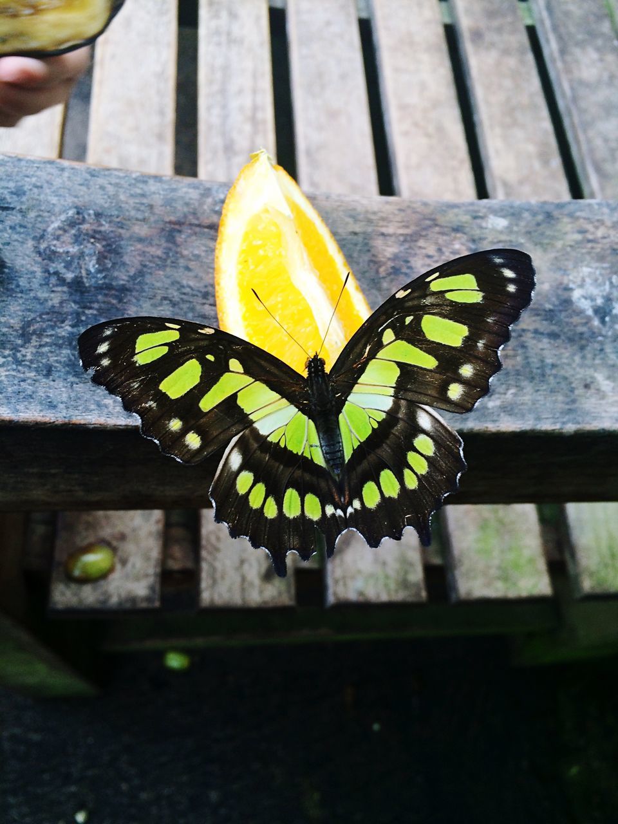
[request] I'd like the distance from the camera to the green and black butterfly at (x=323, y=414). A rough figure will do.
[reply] 0.23m
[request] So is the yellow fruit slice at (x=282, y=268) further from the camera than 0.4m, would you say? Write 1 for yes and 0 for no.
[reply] 0
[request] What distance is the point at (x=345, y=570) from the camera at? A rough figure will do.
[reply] 0.32m
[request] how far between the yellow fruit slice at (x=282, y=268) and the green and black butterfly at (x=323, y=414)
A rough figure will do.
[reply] 0.03m
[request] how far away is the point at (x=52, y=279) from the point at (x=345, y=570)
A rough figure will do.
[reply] 0.13m
